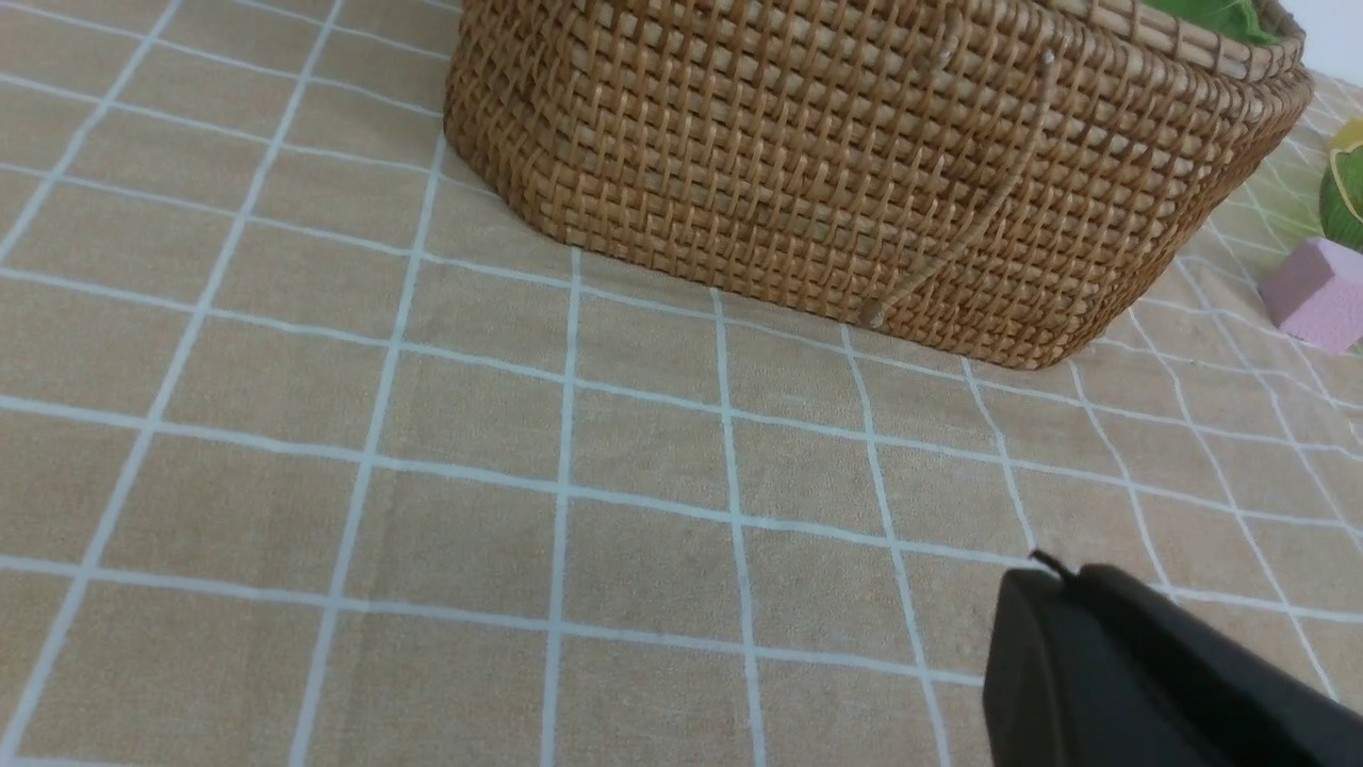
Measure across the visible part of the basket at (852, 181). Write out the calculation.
Physical span ≈ 23.6 cm
Opposite edges: (490, 185), (1238, 185)
Apparent span = 1238 - 490 = 748 px
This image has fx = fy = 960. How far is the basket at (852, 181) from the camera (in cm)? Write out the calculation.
Depth = focal length * physical span / apparent span = 960 * 23.6 / 748 = 30.3 cm
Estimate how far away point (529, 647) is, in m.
0.217
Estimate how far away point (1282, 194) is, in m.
0.596
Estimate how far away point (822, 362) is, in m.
0.326
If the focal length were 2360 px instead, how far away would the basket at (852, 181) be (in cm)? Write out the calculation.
Depth = focal length * physical span / apparent span = 2360 * 23.6 / 748 = 74.5 cm
